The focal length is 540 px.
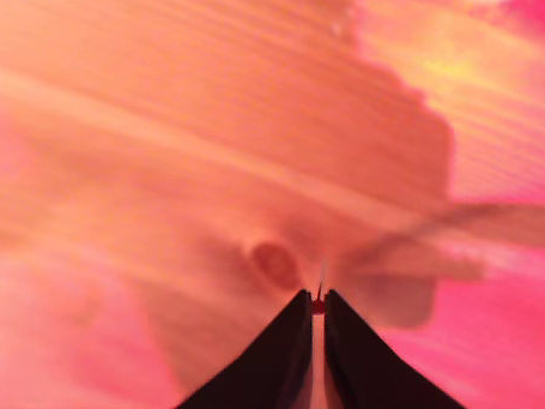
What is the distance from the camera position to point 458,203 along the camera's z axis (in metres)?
0.13

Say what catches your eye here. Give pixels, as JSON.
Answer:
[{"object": "loose pin", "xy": [319, 290]}]

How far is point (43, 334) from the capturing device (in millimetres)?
170

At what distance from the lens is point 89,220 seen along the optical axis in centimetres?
15.0

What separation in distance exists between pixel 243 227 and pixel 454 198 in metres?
0.05

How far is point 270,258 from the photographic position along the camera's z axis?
0.15m

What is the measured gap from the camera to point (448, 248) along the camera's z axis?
0.14 metres

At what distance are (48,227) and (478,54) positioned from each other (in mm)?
119

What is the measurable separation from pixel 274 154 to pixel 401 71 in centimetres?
3.6

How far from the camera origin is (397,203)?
0.439 feet

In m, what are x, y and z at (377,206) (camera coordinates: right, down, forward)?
(0.027, 0.001, 0.135)

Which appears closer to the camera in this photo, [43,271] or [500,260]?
[500,260]

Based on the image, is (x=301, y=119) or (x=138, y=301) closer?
(x=301, y=119)

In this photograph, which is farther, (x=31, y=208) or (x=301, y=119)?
(x=31, y=208)

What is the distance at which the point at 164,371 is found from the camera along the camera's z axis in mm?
169

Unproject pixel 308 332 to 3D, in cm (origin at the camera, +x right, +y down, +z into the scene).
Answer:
(0.7, 2.6, 11.1)

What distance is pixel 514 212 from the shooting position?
0.13 metres

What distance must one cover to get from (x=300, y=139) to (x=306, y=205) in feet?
0.06
